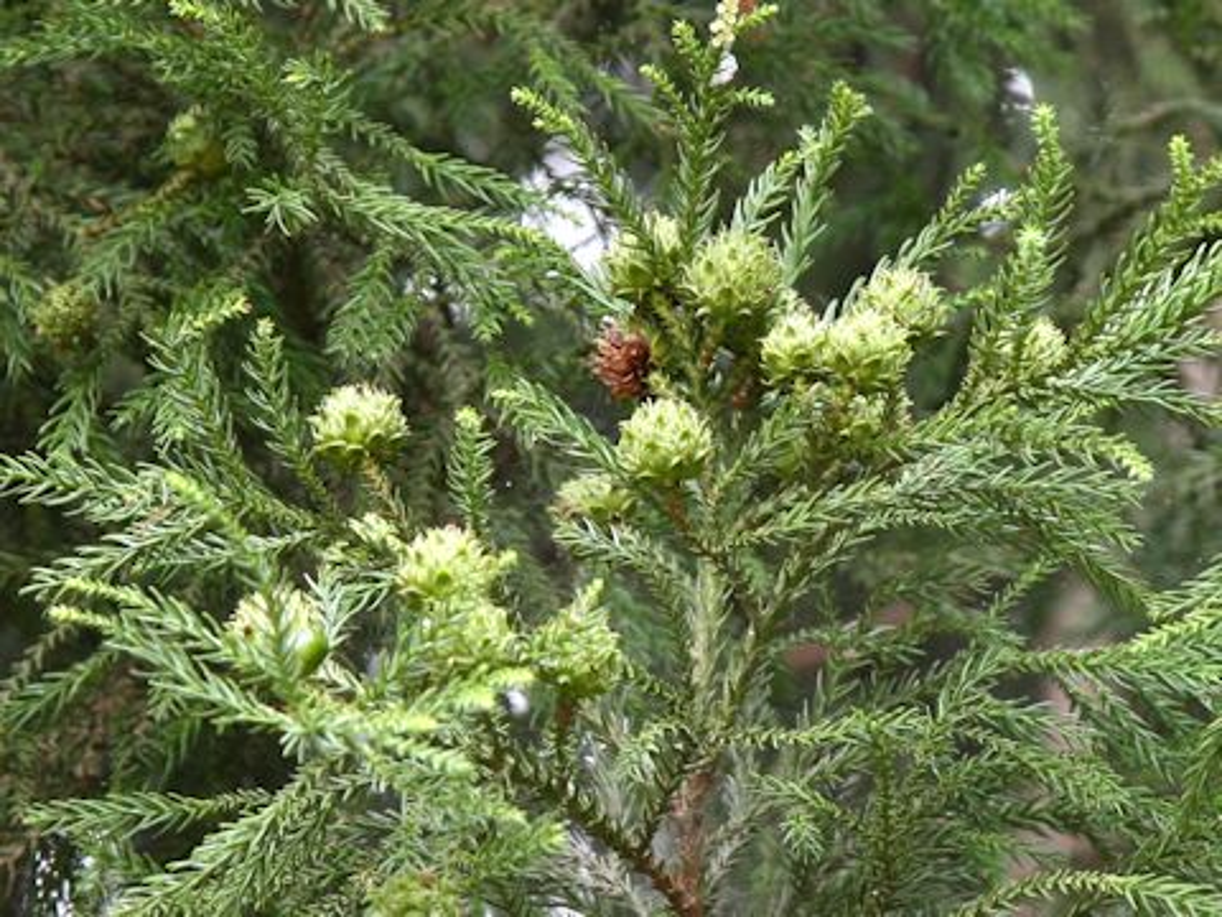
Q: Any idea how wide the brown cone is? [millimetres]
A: 17 mm
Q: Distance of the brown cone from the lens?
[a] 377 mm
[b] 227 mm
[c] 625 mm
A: [c]
